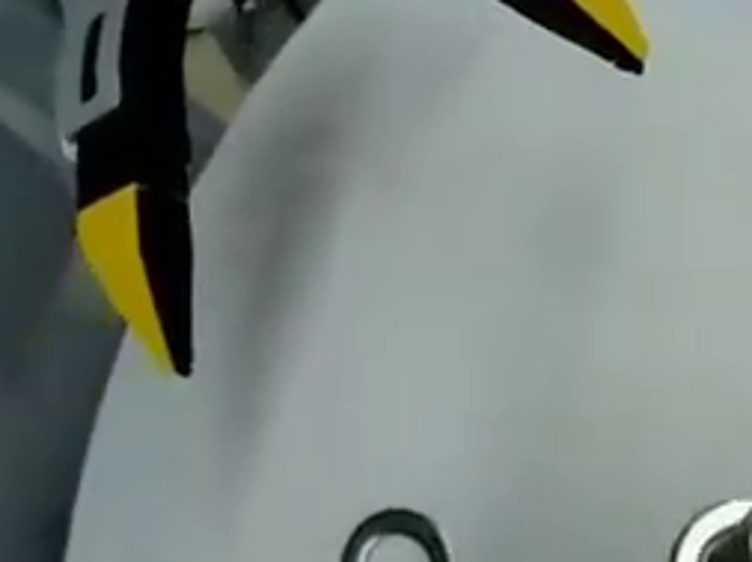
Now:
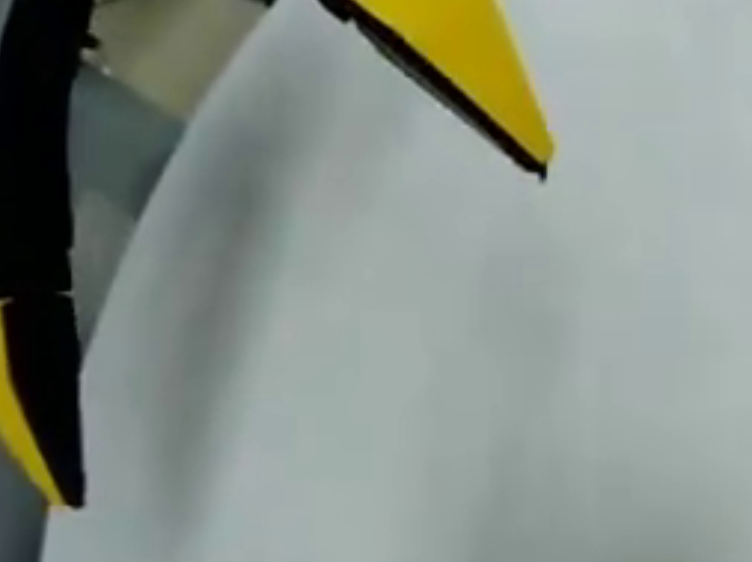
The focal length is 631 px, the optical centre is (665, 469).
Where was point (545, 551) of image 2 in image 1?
[598, 436]
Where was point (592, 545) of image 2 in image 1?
[641, 428]
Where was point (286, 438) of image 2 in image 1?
[349, 362]
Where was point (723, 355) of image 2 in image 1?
[740, 273]
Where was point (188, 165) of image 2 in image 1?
[239, 151]
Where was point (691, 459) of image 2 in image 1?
[721, 354]
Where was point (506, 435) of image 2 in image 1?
[559, 343]
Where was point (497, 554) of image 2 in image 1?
[555, 442]
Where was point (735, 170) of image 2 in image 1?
[735, 138]
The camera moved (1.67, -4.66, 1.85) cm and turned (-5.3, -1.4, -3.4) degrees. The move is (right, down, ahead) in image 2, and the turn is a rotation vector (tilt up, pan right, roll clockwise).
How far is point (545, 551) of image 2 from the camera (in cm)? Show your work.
In image 1: (598, 436)
Lens distortion: small
Corrected for the turn = (598, 436) rotated by (5.3, 1.4, 3.4) degrees = (617, 374)
Disparity in y = 374 - 551 = -177 px
Pixels from centre = 374 - 469 = -95 px
Depth = (focal length * move down - pixels from centre * move ahead) / disparity = (631 * (-4.66) - (-95) * 1.85) / (-177) = (-2940.46 - (-175.75)) / (-177) = -2764.71 / (-177) = 15.6 cm
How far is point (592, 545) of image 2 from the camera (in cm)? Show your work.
In image 1: (641, 428)
Lens distortion: small
Corrected for the turn = (641, 428) rotated by (5.3, 1.4, 3.4) degrees = (661, 368)
Disparity in y = 368 - 545 = -177 px
Pixels from centre = 368 - 469 = -101 px
Depth = (focal length * move down - pixels from centre * move ahead) / disparity = (631 * (-4.66) - (-101) * 1.85) / (-177) = (-2940.46 - (-186.85)) / (-177) = -2753.61 / (-177) = 15.6 cm
